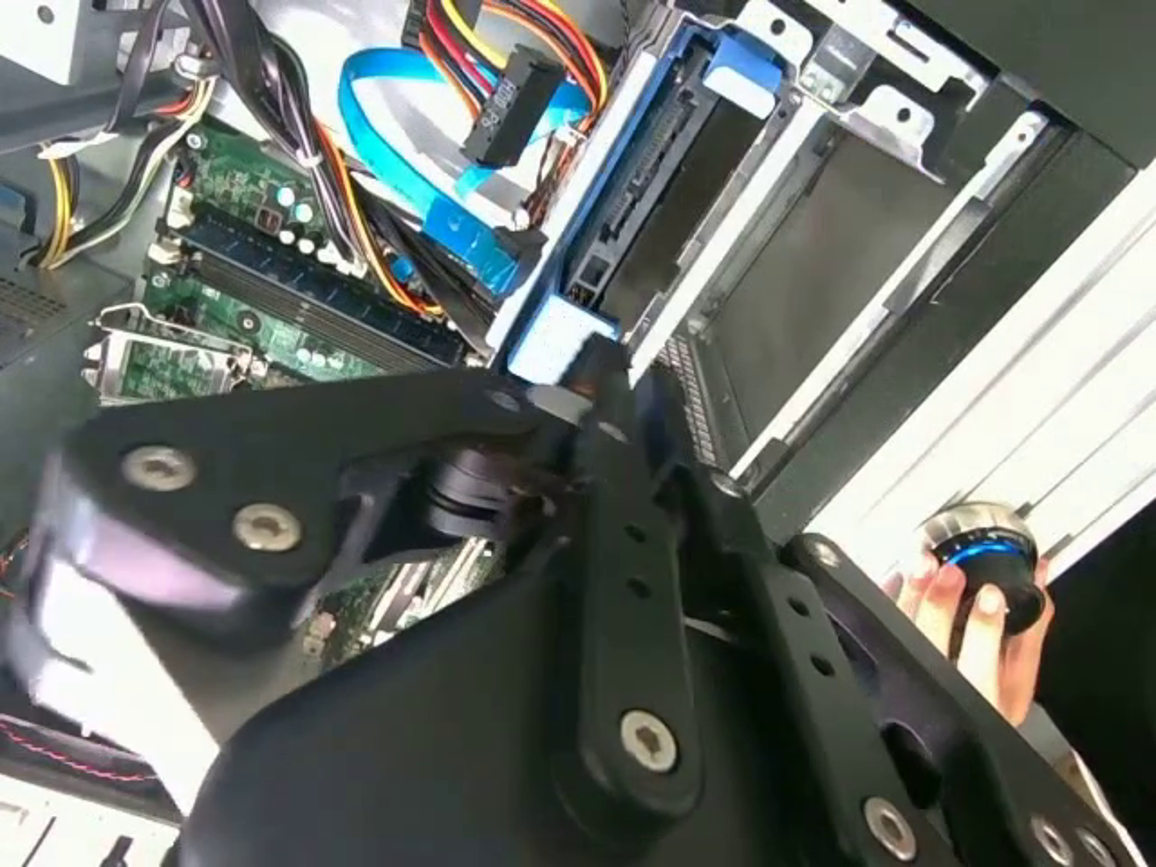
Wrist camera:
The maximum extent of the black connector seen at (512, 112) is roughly 0.024 m.
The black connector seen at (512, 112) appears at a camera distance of 0.142 m.
